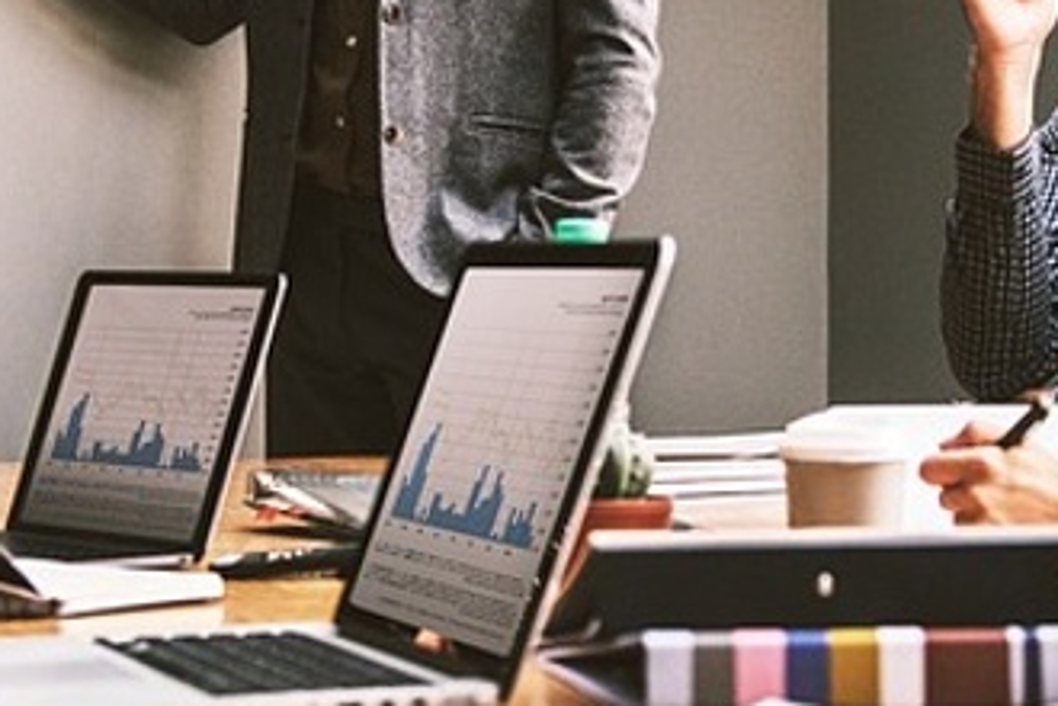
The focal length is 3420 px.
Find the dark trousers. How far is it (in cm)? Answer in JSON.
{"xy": [344, 332], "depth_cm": 395.3}
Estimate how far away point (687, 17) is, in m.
4.61
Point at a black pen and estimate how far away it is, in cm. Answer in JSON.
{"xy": [286, 563], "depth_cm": 227.7}
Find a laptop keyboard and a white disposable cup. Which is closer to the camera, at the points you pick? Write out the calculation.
Laptop keyboard: at (261, 662), depth ≈ 178.4 cm
White disposable cup: at (844, 476), depth ≈ 218.0 cm
Compare the depths: 178.4 < 218.0
Closer: laptop keyboard
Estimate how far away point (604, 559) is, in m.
1.72
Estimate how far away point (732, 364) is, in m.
4.75
